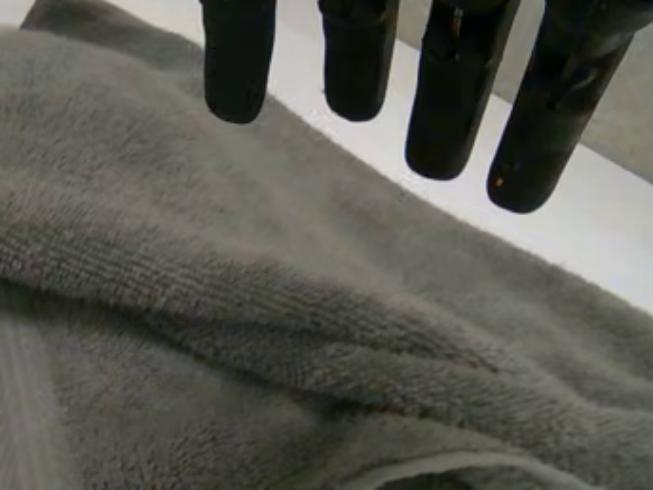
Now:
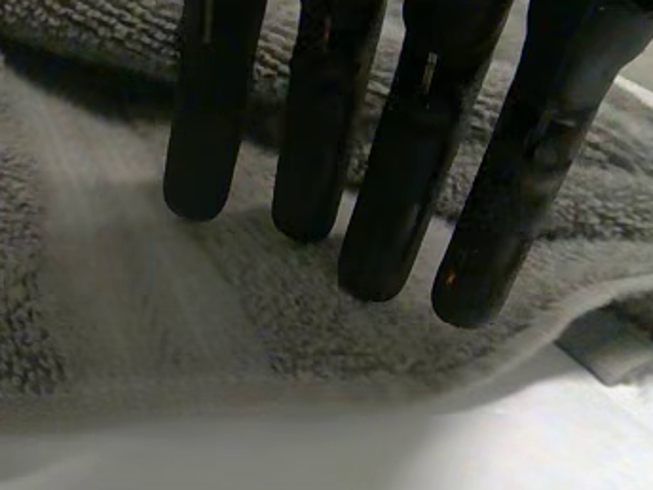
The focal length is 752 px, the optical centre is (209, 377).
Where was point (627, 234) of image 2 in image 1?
[423, 411]
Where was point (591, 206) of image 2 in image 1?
[394, 389]
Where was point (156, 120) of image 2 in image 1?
[55, 321]
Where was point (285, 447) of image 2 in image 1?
out of view
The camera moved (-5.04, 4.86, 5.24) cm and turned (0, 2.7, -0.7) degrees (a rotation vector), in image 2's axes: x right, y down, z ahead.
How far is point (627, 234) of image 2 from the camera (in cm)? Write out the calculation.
Match in image 1: (423, 411)
Lens distortion: small
Corrected for the turn = (423, 411) rotated by (0, -2.7, 0.7) degrees = (385, 413)
Parallax in x = 385 − 627 = -242 px
Pixels from centre = 385 − 209 = 176 px
Depth = (focal length × move right − pixels from centre × move ahead) ÷ parallax = (752 × (-5.04) − 176 × 5.24) ÷ (-242) = (-3790.08 − 922.24) ÷ (-242) = -4712.32 ÷ (-242) = 19.5 cm
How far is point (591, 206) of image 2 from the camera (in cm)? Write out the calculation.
Match in image 1: (394, 389)
Lens distortion: small
Corrected for the turn = (394, 389) rotated by (0, -2.7, 0.7) degrees = (357, 391)
Parallax in x = 357 − 591 = -234 px
Pixels from centre = 357 − 209 = 148 px
Depth = (focal length × move right − pixels from centre × move ahead) ÷ parallax = (752 × (-5.04) − 148 × 5.24) ÷ (-234) = (-3790.08 − 775.52) ÷ (-234) = -4565.6 ÷ (-234) = 19.5 cm
